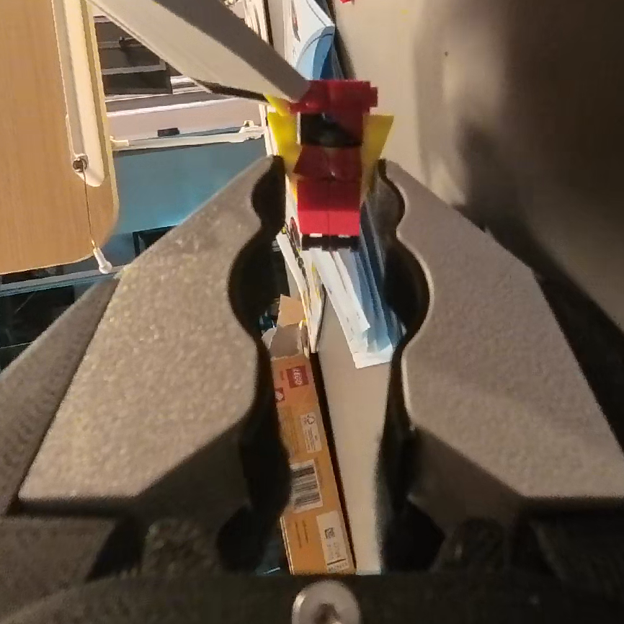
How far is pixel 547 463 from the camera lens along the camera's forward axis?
0.070m

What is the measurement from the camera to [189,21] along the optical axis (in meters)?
0.112

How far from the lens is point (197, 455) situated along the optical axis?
0.071 meters

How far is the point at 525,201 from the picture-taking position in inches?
4.17

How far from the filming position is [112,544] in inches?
2.56
